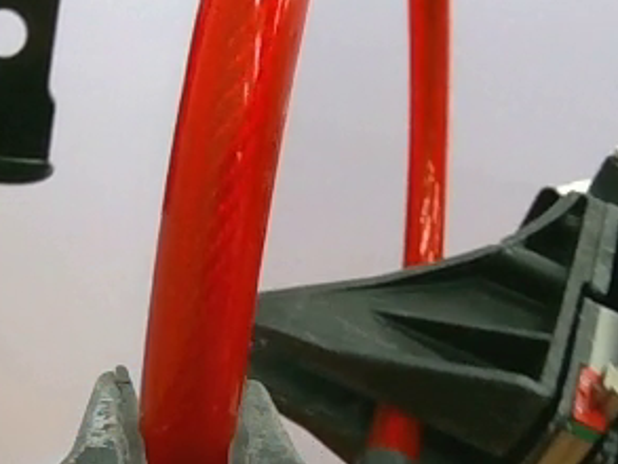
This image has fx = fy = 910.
Q: I need to know which is nearer the camera, the spot at [557, 45] or the spot at [159, 51].
A) the spot at [159, 51]
B) the spot at [557, 45]
A: B)
Q: How much distance separates the camera from the spot at [41, 372]?
A) 1.432 m
B) 0.928 m
C) 0.601 m
D) 0.389 m
A: B)
Q: depth from camera for the spot at [614, 161]
A) 0.337 m
B) 0.070 m
C) 0.154 m
D) 0.032 m
A: A)
Q: Does the spot at [230, 454] fall at a range of less than 0.2 m from the camera?
A) Yes
B) No
A: A)
